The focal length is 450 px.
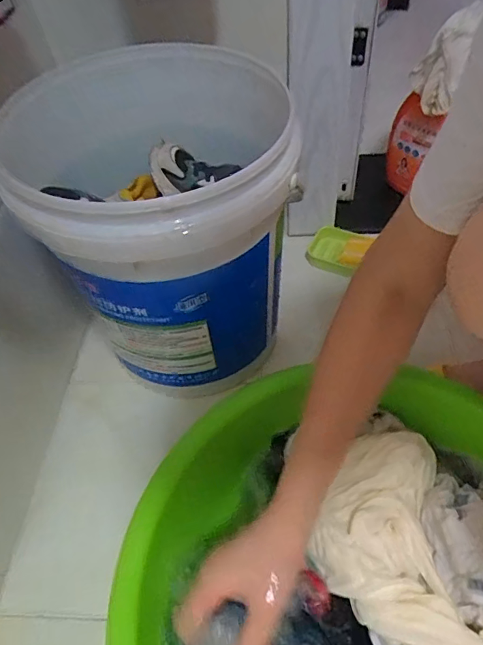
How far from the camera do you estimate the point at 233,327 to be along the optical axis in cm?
56.8

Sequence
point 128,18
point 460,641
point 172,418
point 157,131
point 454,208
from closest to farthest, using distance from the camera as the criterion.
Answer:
point 454,208, point 460,641, point 128,18, point 157,131, point 172,418

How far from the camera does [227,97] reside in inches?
24.04

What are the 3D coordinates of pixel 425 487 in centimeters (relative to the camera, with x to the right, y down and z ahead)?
(19.5, 17.4, 47.5)

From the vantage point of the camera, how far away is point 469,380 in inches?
23.38

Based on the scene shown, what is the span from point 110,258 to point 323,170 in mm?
475

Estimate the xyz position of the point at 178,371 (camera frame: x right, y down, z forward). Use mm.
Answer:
(-82, 65, 602)

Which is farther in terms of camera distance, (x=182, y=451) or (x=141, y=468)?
(x=141, y=468)

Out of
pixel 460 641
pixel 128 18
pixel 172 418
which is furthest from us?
pixel 172 418

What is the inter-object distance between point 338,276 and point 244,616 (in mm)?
552

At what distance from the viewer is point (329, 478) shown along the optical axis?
0.398 meters

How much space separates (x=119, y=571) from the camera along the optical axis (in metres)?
0.413

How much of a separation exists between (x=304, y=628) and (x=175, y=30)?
0.691 meters

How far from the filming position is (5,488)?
1.906 ft

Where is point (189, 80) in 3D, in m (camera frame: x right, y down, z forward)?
(-0.063, -0.298, 0.560)

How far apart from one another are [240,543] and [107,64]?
1.751ft

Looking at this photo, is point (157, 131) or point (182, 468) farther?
point (157, 131)

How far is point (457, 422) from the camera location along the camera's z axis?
0.488m

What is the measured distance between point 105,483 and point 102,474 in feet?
0.042

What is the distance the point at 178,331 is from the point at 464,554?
36.3 centimetres

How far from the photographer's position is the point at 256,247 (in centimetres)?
48.1

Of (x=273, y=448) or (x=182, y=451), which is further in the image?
(x=273, y=448)

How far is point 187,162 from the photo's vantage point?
1.862 feet
